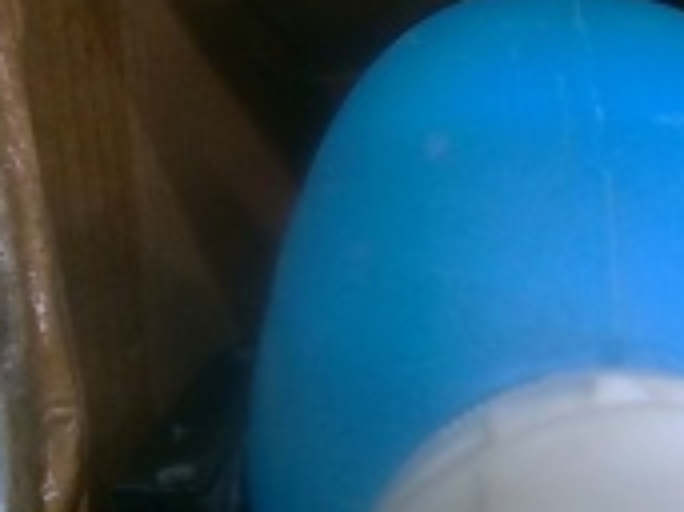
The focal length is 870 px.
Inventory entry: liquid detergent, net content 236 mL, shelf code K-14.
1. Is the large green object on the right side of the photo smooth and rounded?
The large object on the right is smooth and rounded, but it is blue rather than green.
2. Where along the depth axis is the surface at (126, 258), counting from the camera?
It's roughly 3.2 in from the lens.
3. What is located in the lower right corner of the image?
It is a smooth, rounded white part that resembles a cap or lid.
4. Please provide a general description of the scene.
The photo is a blurry close-up dominated by a smooth, rounded blue object with a white part at its lower end. To the left are brown surfaces, including a shiny, wrinkled edge along the border of the frame. The area between them is dark and shadowed.
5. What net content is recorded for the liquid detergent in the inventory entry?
236 mL
